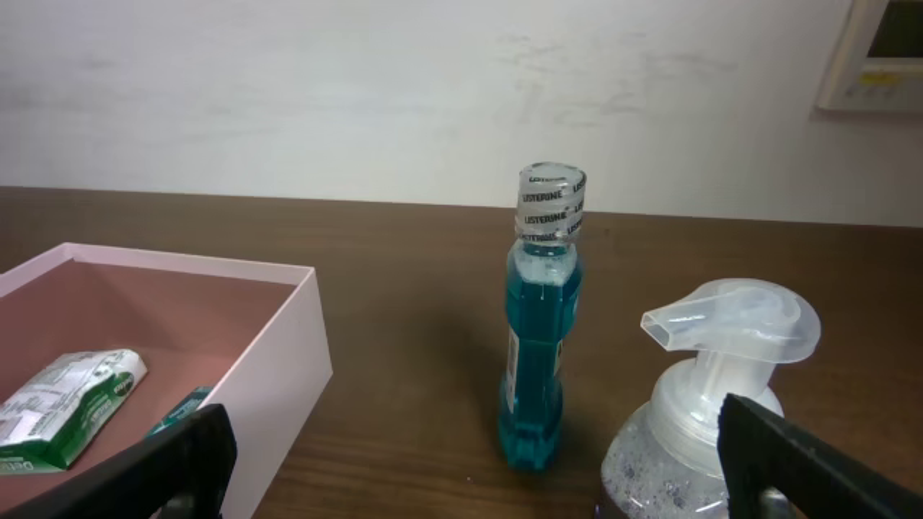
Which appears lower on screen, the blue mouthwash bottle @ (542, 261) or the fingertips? The fingertips.
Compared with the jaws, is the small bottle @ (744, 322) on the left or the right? Right.
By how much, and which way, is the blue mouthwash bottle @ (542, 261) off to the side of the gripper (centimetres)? 3.9 centimetres to the right.
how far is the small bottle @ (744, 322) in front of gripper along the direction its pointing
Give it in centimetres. 4.6 centimetres.
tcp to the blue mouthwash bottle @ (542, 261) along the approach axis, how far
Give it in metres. 0.125 metres.
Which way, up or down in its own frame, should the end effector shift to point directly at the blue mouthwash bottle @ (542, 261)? Down.
